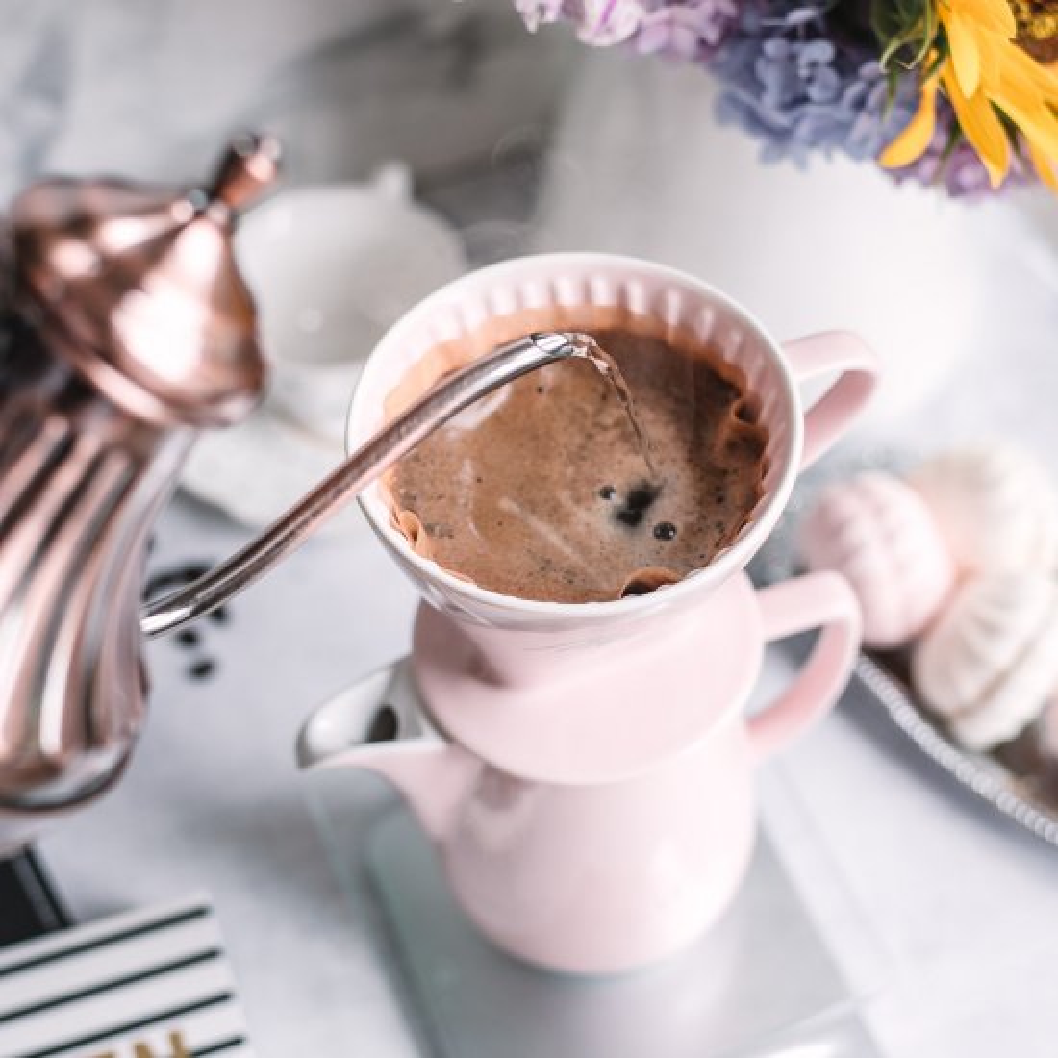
[INFO] farther object (the mug handle @ <822, 660> | the spot at pixel <1053, 314>): The spot at pixel <1053, 314>
[INFO] range to the coffee grounds in dripper @ <589, 474>: 66cm
[INFO] the spot at pixel <570, 591> range from camera: 64cm
[INFO] the spot at pixel <958, 281> camera range: 86cm
[INFO] true distance the coffee grounds in dripper @ <589, 474> to the spot at pixel <958, 281>: 25cm
[INFO] camera depth of the spot at pixel <287, 110>: 94cm
[INFO] Euclidean the spot at pixel <287, 110>–the mug handle @ <822, 660>: 34cm
